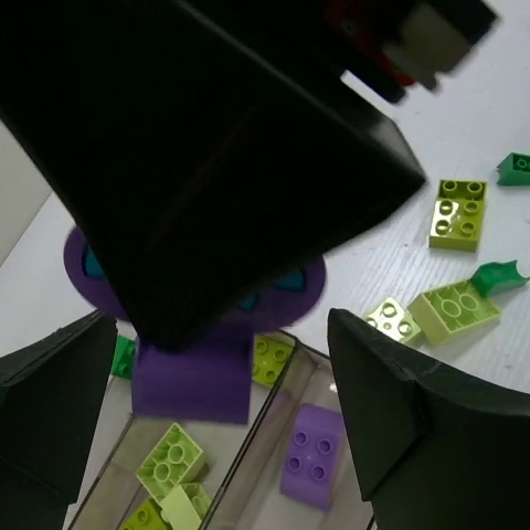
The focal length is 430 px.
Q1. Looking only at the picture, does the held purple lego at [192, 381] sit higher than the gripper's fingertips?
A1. no

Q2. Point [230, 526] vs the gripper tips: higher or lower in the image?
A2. lower

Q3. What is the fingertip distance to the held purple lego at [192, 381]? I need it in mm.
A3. 45

